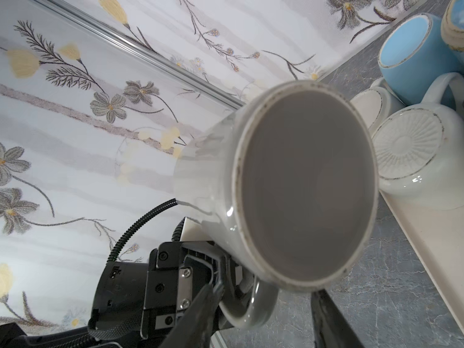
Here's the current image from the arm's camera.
the light blue mug @ column 413, row 58 alignment move from the gripper axis = 15.8 cm right and 9.6 cm up.
the ribbed mug @ column 413, row 153 L/R of the jaws = Right.
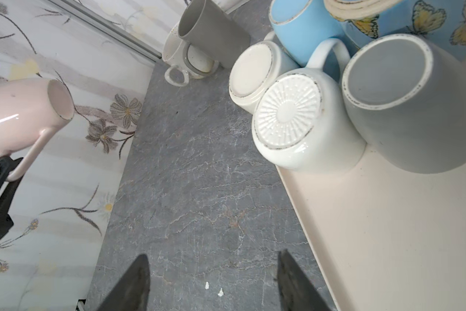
the mug @ column 4, row 120 L/R of the jaws = Left.
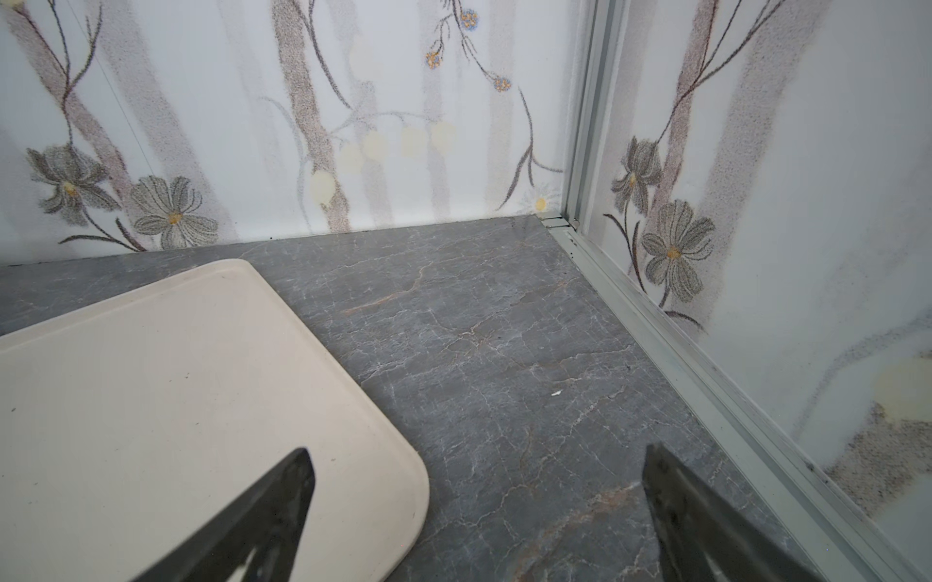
the beige tray @ column 151, row 378 L/R of the jaws = Left.
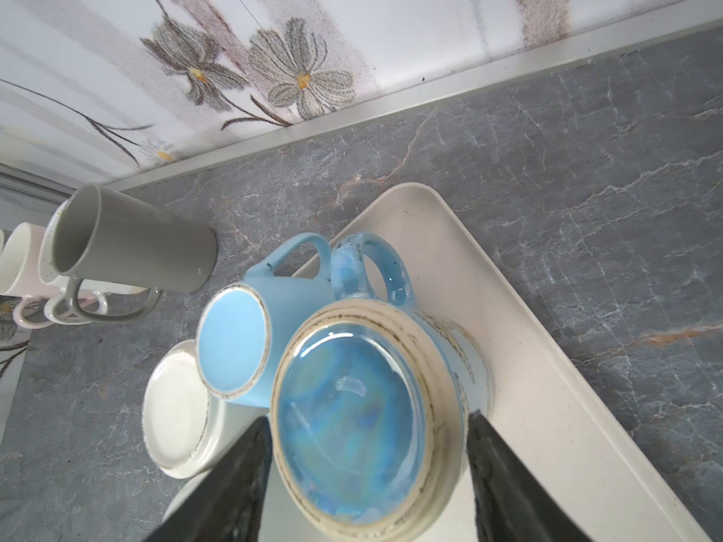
the light blue mug @ column 233, row 347 L/R of the jaws = Left.
